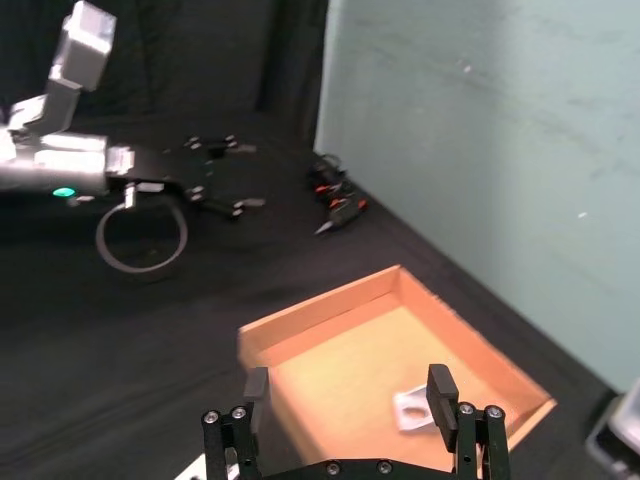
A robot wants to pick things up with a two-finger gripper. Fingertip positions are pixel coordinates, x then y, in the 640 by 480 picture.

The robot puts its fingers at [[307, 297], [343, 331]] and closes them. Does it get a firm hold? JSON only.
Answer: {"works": true}

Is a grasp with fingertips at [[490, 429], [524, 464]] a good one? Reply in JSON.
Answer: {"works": true}

